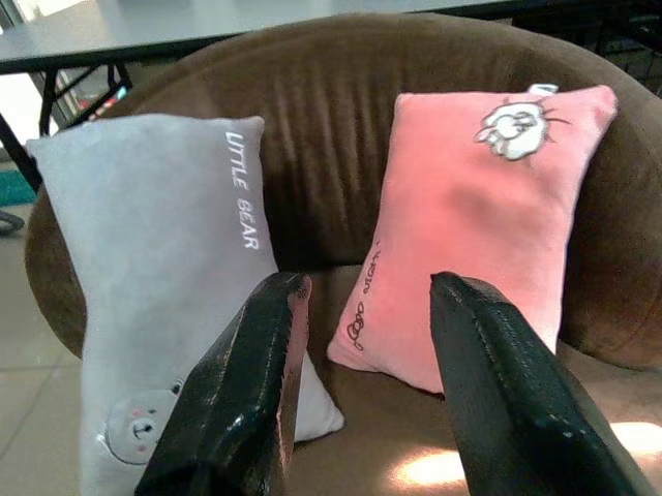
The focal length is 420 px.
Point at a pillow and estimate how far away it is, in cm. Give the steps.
Pixel: (486, 169)
Edge pixels: (380, 204), (565, 251)
Size in the image = √((565 - 380)² + (251 - 204)²) = 191 px
Actual size ≈ 21.9 cm
Distance = focal length × actual size / size in the image = 420 × 21.9 / 191 = 48.2 cm
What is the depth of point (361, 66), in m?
0.611
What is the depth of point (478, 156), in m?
0.474
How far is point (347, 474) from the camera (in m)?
0.447
